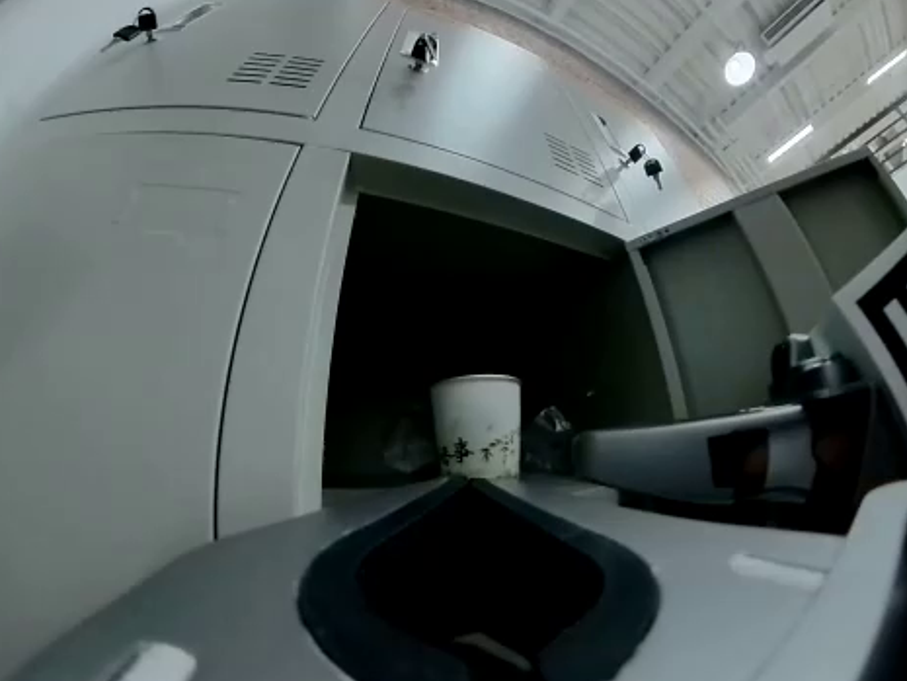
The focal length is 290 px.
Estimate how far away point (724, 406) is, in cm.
17.5
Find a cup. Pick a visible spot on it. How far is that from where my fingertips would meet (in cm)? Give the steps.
Where the fingertips would meet: at (476, 466), depth: about 11.0 cm
Cup: at (476, 424), depth: about 19.5 cm
Ahead = object depth - fingertip depth = 19.5 - 11.0 = 8.5 cm
Right of the fingertips: about 0.6 cm
Down from the fingertips: about 1.0 cm
Distance = sqrt(ahead^2 + right^2 + down^2) = sqrt(8.5^2 + 0.6^2 + 1.0^2) = 8.6 cm
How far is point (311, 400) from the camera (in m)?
0.121
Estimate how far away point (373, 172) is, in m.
0.176
